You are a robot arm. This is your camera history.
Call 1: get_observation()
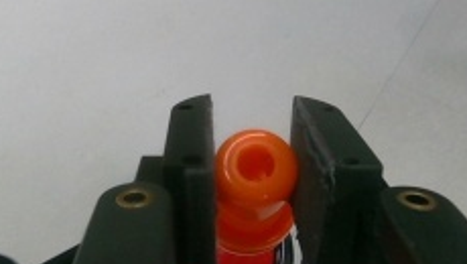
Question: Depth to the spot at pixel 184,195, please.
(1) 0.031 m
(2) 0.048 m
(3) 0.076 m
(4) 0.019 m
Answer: (3) 0.076 m

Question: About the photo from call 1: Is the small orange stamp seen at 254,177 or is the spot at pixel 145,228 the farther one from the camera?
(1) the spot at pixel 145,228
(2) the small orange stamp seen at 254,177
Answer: (2) the small orange stamp seen at 254,177

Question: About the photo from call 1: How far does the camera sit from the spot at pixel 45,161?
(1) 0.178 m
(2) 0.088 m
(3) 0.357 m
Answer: (1) 0.178 m

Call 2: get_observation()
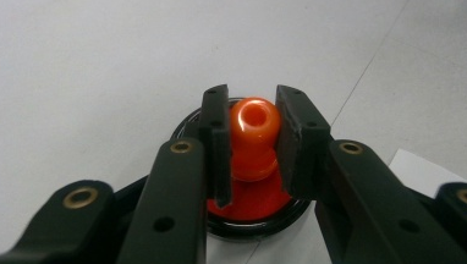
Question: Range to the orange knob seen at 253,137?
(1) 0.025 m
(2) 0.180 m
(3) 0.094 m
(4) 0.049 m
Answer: (3) 0.094 m

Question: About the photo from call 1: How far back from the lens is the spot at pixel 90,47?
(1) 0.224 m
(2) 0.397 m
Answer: (1) 0.224 m

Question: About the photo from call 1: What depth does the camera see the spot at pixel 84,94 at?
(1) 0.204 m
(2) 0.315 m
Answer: (1) 0.204 m

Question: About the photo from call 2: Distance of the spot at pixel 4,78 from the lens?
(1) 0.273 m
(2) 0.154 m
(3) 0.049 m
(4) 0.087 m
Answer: (2) 0.154 m

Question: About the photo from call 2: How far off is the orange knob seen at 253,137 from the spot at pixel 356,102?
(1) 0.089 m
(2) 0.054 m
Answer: (1) 0.089 m

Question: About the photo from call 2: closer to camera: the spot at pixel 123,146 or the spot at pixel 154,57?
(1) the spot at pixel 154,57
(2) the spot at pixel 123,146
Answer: (2) the spot at pixel 123,146

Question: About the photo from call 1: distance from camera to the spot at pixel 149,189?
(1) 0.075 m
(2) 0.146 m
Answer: (1) 0.075 m

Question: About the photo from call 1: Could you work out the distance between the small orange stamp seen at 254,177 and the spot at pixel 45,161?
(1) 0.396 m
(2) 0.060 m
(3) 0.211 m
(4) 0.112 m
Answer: (4) 0.112 m

